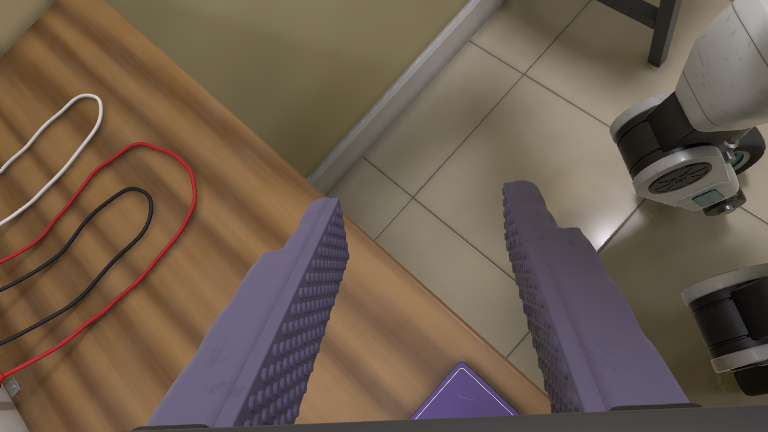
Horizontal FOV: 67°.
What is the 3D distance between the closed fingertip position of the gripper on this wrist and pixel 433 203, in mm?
1160

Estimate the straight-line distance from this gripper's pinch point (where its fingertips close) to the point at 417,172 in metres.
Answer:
1.20

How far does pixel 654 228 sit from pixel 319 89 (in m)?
0.75

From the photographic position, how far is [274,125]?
1.18 meters

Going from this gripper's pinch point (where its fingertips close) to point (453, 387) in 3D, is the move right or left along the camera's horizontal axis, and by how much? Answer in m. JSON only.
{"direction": "right", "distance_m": 0.037}

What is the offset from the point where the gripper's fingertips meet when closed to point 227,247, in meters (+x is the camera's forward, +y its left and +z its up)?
(0.329, 0.159, -0.027)

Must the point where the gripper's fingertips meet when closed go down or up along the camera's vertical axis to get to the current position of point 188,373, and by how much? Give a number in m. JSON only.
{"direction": "down", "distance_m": 0.029}

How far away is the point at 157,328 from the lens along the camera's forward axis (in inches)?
20.88

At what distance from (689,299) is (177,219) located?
2.069 ft

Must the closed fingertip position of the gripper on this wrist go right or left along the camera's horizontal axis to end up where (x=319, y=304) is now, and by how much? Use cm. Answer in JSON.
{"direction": "left", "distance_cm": 3.2}

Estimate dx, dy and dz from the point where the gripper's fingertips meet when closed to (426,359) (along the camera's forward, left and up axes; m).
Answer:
(0.243, -0.019, -0.110)

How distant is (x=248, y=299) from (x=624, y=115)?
0.80 meters

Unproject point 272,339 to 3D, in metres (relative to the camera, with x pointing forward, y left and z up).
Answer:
(0.122, 0.023, -0.026)

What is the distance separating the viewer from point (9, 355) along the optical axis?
0.57 meters

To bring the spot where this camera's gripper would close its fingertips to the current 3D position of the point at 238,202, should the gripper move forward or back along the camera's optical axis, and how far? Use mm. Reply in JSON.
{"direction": "forward", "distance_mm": 342}

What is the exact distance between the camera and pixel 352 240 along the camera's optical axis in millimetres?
502

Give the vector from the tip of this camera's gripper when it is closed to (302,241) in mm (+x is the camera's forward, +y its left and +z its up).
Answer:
(-38, 38, -6)

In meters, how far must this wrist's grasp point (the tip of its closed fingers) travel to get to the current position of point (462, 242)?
1.12

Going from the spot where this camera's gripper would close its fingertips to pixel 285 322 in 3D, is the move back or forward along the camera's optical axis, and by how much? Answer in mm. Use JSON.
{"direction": "back", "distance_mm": 76}

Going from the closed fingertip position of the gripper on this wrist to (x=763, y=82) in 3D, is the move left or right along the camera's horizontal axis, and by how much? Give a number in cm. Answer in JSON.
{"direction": "right", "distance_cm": 39.3}
